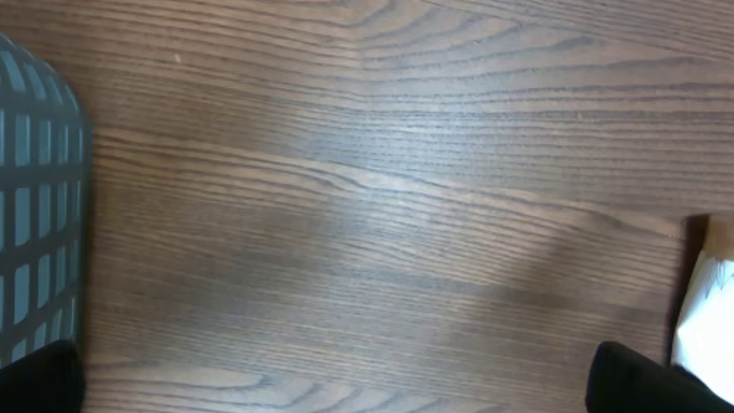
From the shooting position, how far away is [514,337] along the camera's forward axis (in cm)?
37.0

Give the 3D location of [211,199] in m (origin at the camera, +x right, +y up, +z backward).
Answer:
(-0.110, 0.005, -0.329)

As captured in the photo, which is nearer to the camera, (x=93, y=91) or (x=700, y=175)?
(x=93, y=91)

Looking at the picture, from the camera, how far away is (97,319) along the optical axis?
0.326m

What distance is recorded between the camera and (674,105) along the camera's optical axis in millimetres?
370

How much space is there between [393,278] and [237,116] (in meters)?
0.161

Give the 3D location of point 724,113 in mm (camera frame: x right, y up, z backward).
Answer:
(266, 69, -376)

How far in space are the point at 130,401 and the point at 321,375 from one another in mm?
140

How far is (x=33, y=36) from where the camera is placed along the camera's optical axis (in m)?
0.303

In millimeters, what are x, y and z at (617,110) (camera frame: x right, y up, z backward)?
(183, 70, -364)

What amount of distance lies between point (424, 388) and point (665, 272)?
0.670 ft

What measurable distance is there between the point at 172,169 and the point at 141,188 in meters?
0.026

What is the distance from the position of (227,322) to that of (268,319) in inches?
1.17

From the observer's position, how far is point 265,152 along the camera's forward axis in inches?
13.06

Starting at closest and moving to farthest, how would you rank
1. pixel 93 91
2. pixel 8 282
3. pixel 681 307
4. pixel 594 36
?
pixel 8 282 → pixel 93 91 → pixel 594 36 → pixel 681 307

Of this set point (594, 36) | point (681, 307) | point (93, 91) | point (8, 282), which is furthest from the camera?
point (681, 307)

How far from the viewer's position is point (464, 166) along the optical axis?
0.352m

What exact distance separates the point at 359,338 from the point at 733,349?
0.265 m

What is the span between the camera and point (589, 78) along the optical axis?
1.178 ft

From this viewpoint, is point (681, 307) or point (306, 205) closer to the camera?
point (306, 205)

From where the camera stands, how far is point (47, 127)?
23.0cm

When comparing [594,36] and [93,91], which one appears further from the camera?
[594,36]

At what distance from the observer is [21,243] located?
20.9 centimetres
